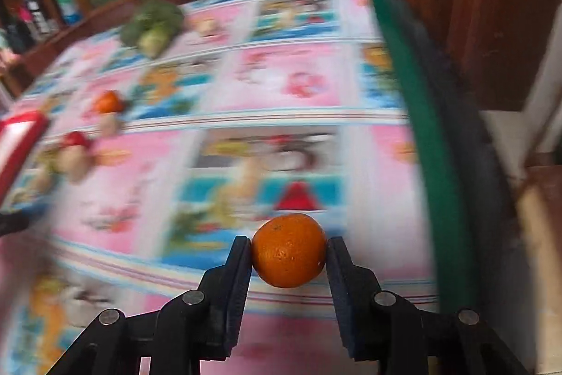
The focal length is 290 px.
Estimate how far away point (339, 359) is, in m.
0.120
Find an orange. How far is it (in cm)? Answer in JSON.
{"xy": [289, 246], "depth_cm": 11.0}
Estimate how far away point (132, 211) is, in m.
0.201
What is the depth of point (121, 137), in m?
0.263
